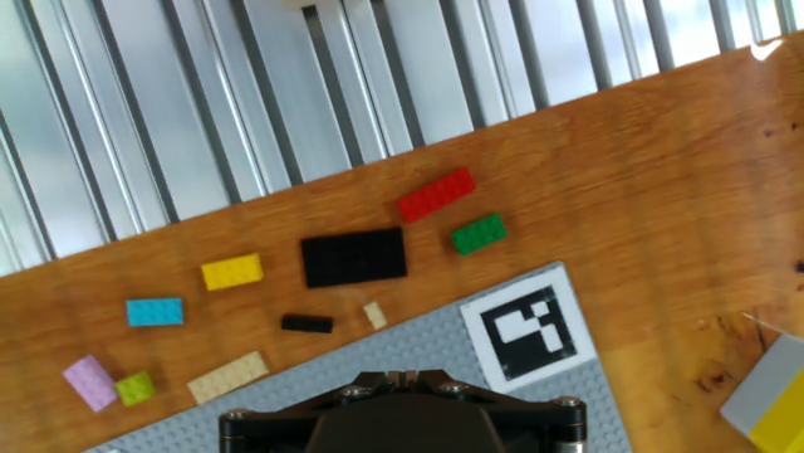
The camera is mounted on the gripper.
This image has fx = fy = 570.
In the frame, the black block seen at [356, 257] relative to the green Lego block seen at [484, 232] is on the left.
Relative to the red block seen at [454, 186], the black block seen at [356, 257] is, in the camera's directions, 2.4 inches left, 1.7 inches down and 0.4 inches forward.
